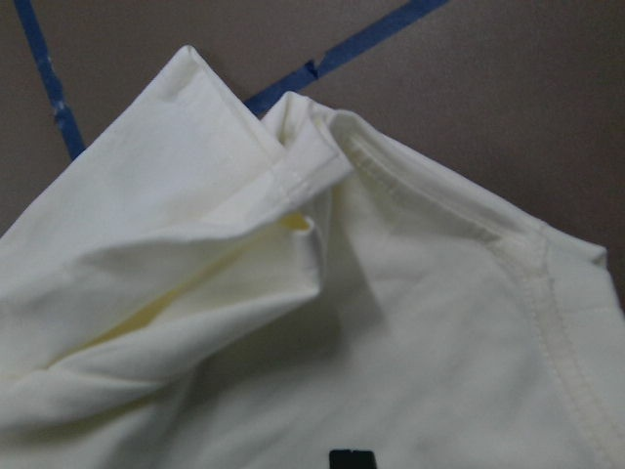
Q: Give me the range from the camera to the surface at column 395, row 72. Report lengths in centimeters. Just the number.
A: 20.2
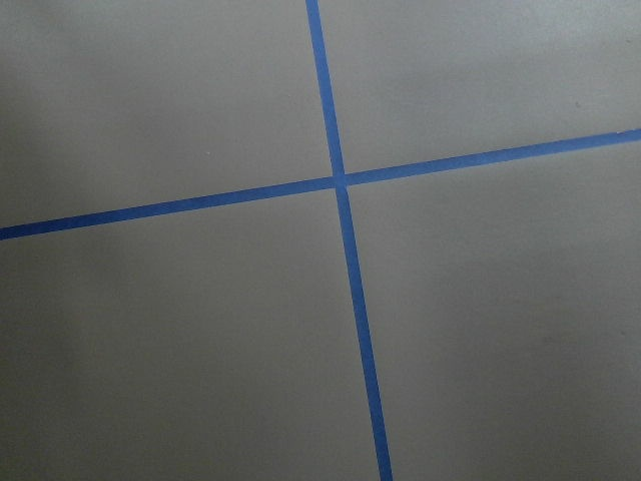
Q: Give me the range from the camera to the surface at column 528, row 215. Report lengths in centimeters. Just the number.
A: 37.9
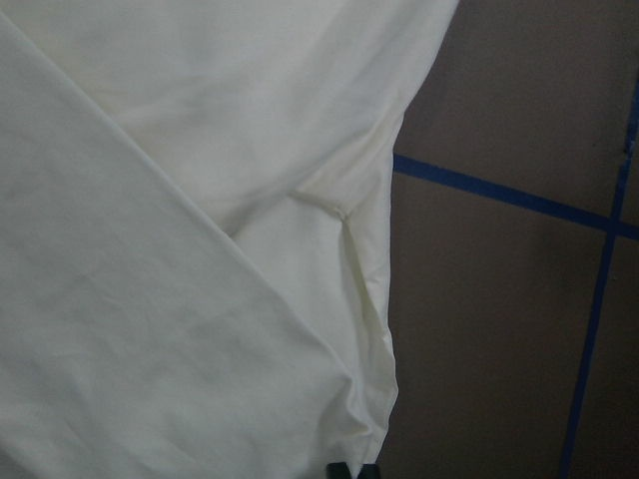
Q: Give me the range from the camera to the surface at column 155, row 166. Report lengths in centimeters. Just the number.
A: 20.4
